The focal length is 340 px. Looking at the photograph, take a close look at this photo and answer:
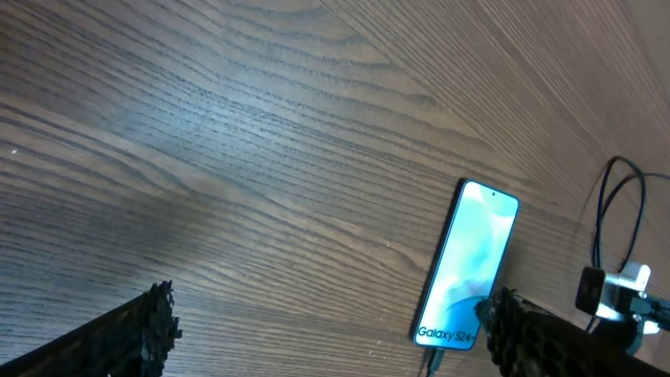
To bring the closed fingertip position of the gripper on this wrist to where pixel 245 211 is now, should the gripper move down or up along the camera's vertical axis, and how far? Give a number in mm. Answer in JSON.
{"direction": "up", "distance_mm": 21}

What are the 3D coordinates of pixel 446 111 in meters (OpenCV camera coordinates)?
(0.092, -0.065, 0.283)

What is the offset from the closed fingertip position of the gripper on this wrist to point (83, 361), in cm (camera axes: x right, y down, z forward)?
(-4.7, -0.1, -3.1)

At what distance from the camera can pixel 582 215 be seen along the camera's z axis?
1.486 ft

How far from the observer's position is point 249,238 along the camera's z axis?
0.699ft

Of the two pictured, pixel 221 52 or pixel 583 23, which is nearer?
pixel 221 52

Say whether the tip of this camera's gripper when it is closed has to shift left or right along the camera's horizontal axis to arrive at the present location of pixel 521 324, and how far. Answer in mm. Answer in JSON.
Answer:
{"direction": "right", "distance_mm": 47}

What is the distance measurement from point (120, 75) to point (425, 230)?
242 millimetres

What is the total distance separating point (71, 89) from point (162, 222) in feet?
0.249

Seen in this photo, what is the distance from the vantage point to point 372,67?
23.7 centimetres

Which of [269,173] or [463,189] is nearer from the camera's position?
[269,173]

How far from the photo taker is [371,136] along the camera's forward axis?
0.247 metres

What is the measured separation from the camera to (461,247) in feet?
1.025

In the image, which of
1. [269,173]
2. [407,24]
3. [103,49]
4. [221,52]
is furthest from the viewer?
[407,24]

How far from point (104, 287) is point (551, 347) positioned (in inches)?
7.77

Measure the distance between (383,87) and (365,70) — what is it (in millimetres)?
19

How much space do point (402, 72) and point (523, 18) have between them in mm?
159

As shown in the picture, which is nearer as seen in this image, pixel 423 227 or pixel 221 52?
pixel 221 52

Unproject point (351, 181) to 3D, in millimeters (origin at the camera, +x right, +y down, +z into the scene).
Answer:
(11, -6, 245)

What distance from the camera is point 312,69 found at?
8.44 inches

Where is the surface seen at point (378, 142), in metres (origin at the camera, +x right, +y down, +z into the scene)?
(0.031, -0.034, 0.252)

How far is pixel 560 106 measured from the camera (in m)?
0.374

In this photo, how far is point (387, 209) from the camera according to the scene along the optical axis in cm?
26.8

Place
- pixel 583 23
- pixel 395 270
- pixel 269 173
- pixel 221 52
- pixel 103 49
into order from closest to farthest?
pixel 103 49 < pixel 221 52 < pixel 269 173 < pixel 395 270 < pixel 583 23

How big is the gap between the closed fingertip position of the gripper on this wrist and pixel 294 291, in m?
0.149

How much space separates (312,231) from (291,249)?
0.061 feet

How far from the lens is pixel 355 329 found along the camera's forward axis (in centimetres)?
27.3
